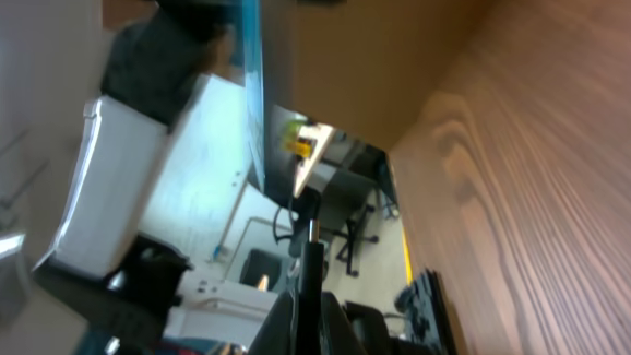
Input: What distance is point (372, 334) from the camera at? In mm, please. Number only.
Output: 422
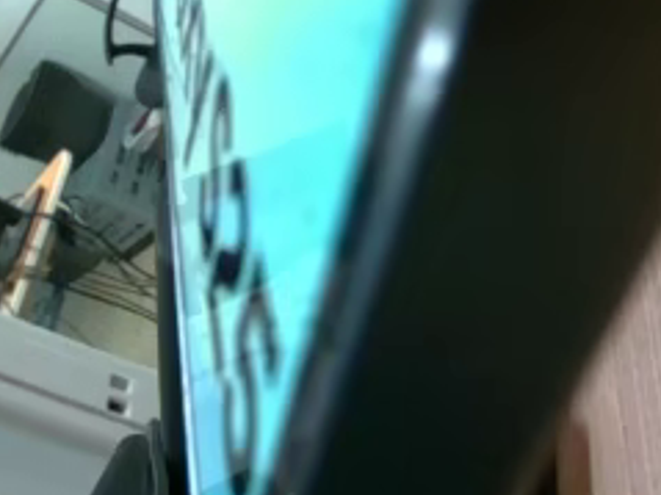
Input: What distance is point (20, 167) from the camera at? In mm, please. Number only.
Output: 3303
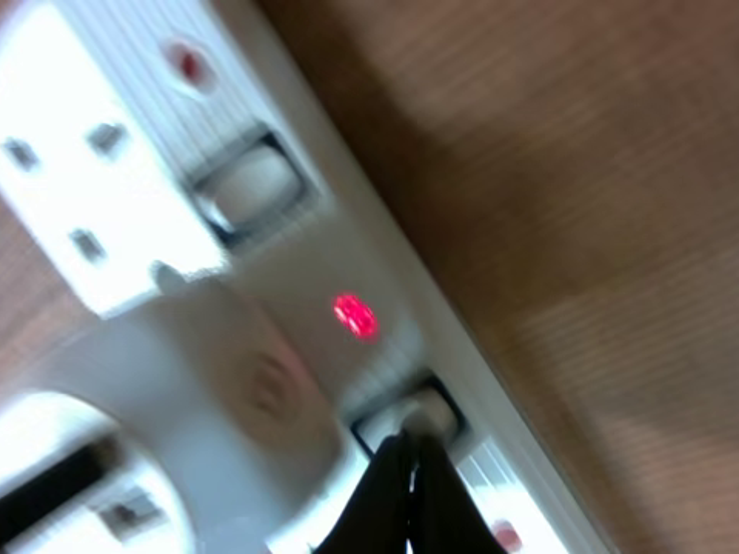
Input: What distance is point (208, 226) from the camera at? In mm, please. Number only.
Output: 96
